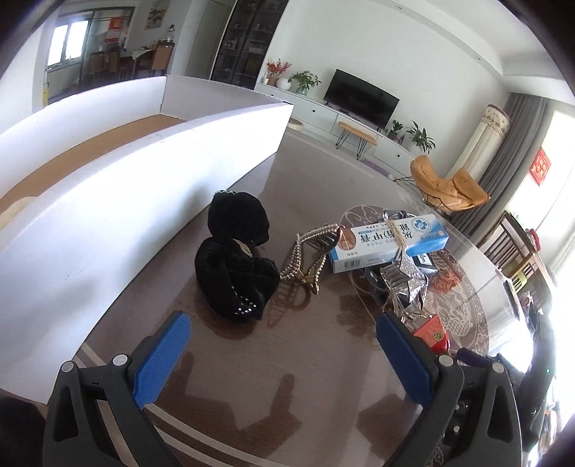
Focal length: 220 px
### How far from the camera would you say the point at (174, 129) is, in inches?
5.4

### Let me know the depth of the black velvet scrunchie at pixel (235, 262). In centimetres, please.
18.0

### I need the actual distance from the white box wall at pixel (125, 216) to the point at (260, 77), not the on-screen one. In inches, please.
158.5

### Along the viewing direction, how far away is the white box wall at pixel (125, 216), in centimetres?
12.9

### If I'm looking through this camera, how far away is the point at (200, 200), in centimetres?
24.8

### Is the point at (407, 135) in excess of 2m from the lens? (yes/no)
Yes

